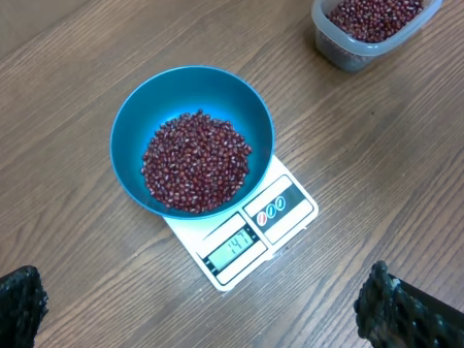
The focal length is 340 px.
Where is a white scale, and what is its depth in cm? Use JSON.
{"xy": [232, 240], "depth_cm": 38.7}
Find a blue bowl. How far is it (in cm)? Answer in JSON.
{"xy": [187, 89], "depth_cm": 39.1}
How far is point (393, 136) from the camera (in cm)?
43.3
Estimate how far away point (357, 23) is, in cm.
44.9
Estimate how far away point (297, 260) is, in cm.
39.2
